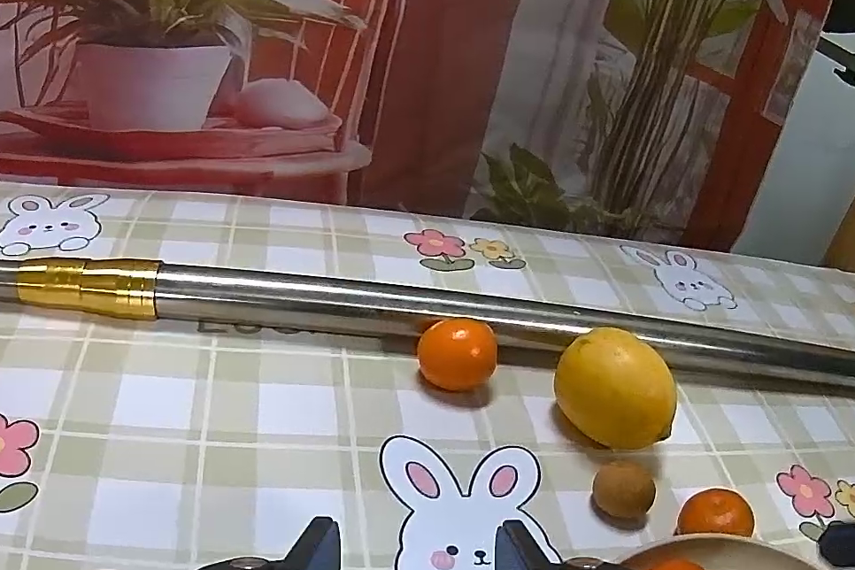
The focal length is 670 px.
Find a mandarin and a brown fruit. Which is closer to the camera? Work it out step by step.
Mandarin: pixel (457, 355), depth ≈ 29.3 cm
Brown fruit: pixel (622, 489), depth ≈ 26.0 cm
Depths: 26.0 < 29.3
Closer to the camera: brown fruit
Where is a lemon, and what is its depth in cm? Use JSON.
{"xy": [616, 387], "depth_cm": 27.6}
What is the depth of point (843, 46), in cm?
72.9
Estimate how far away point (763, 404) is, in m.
0.352
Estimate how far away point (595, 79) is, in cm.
56.9
